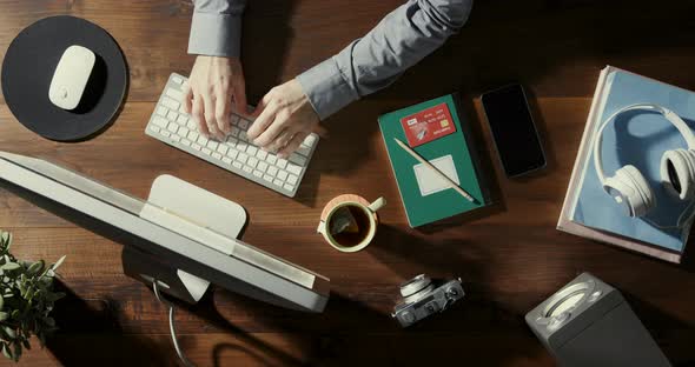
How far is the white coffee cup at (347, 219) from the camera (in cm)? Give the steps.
Endpoints: (318, 223), (378, 223)
Physical size ~ 10.6 cm
Size in pixels = 378 - 318 = 60 px
Focal length ~ 590 px
Depth = focal length * physical size / size in pixels = 590 * 10.6 / 60 = 104.2 cm
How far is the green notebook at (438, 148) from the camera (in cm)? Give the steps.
Endpoints: (414, 104), (449, 218)
Physical size ~ 21.7 cm
Size in pixels = sqrt((449 - 414)**2 + (218 - 104)**2) = 119 px
Depth = focal length * physical size / size in pixels = 590 * 21.7 / 119 = 107.6 cm
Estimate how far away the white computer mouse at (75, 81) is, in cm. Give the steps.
Endpoints: (82, 46), (58, 107)
Physical size ~ 11.8 cm
Size in pixels = sqrt((82 - 58)**2 + (107 - 46)**2) = 66 px
Depth = focal length * physical size / size in pixels = 590 * 11.8 / 66 = 105.5 cm
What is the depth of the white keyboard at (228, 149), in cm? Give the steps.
Endpoints: (156, 102), (306, 168)
Physical size ~ 29.7 cm
Size in pixels = sqrt((306 - 156)**2 + (168 - 102)**2) = 164 px
Depth = focal length * physical size / size in pixels = 590 * 29.7 / 164 = 106.8 cm
